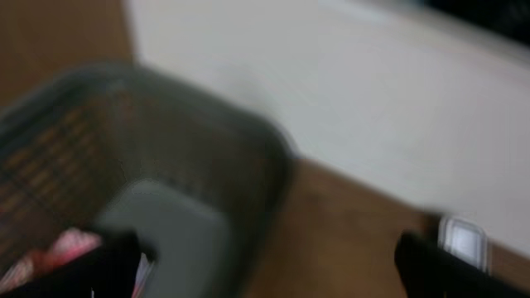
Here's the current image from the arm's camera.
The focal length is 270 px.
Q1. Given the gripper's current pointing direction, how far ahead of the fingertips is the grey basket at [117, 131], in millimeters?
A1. 329mm

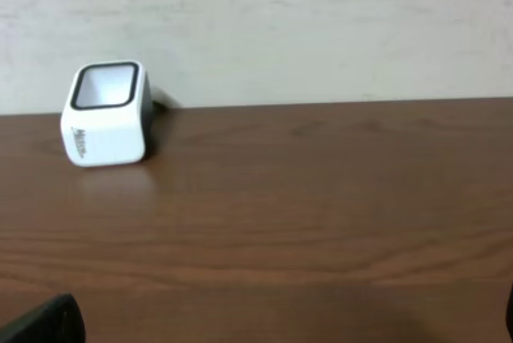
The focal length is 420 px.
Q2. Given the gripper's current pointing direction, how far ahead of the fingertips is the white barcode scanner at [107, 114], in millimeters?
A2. 370mm

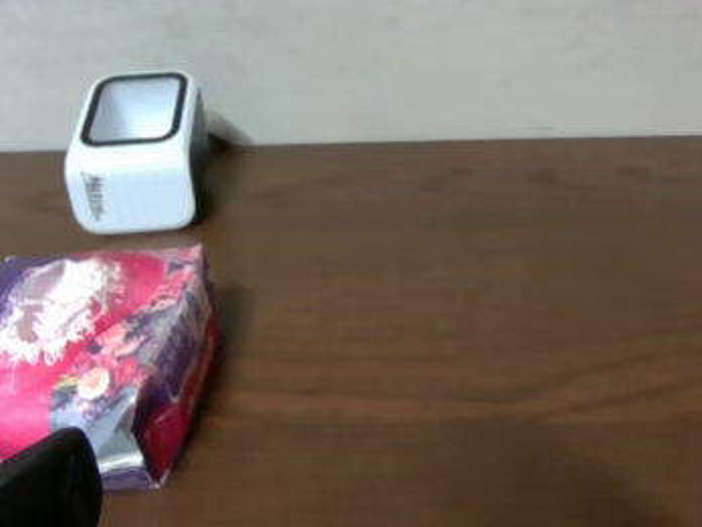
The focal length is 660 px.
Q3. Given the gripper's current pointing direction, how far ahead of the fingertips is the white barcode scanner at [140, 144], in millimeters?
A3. 377mm

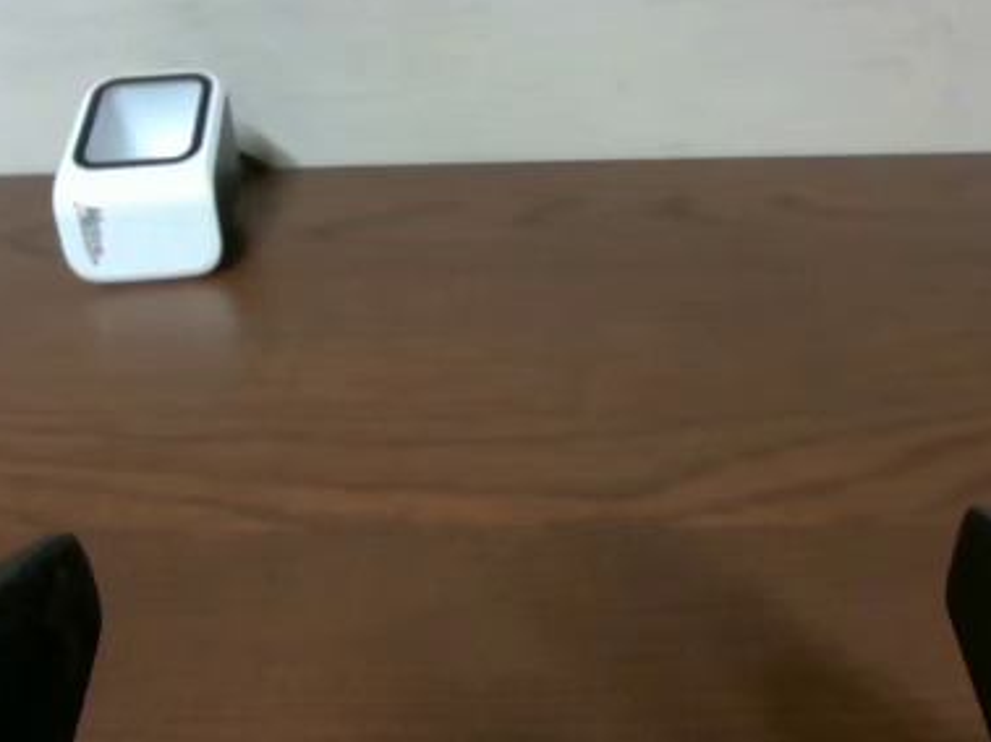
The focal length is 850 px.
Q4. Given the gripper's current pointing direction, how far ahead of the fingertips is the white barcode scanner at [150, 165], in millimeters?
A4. 378mm

